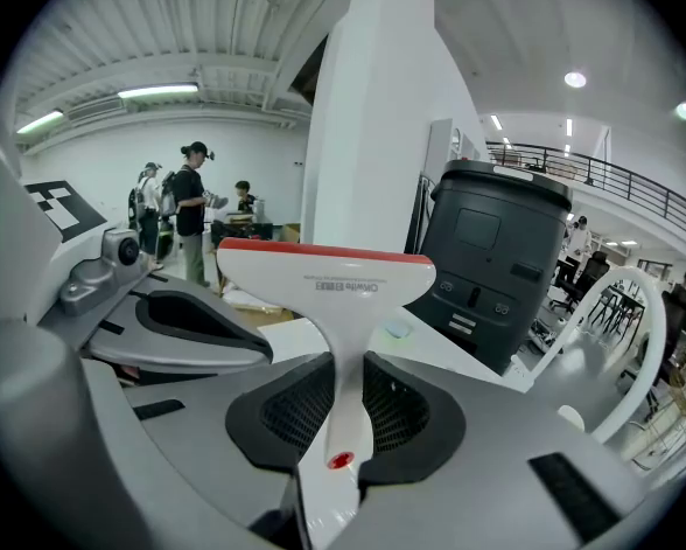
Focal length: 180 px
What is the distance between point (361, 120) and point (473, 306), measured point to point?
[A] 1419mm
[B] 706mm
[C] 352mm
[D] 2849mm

B

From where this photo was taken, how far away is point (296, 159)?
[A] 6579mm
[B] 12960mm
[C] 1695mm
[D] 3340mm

D

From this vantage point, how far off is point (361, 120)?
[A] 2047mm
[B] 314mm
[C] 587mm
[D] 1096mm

B

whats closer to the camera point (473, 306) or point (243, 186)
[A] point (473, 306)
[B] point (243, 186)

A

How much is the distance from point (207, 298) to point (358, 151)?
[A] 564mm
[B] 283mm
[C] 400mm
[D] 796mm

C

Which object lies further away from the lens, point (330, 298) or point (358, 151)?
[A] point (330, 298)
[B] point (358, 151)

B

